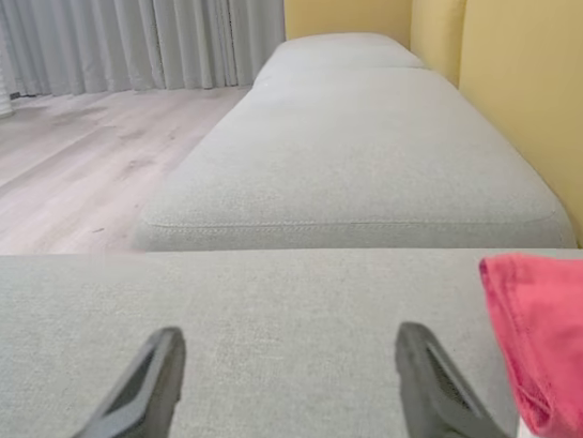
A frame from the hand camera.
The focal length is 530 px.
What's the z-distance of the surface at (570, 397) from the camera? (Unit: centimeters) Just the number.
22
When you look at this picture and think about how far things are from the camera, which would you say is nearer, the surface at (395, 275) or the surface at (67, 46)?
surface at (395, 275)
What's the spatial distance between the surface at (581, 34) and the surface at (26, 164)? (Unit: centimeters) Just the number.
212
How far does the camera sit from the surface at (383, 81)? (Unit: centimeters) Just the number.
129
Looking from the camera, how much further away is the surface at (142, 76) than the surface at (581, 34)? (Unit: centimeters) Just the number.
313
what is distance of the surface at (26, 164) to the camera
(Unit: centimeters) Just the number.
224
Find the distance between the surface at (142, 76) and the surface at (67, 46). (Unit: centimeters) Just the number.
55
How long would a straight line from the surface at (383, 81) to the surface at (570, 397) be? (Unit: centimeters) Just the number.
115
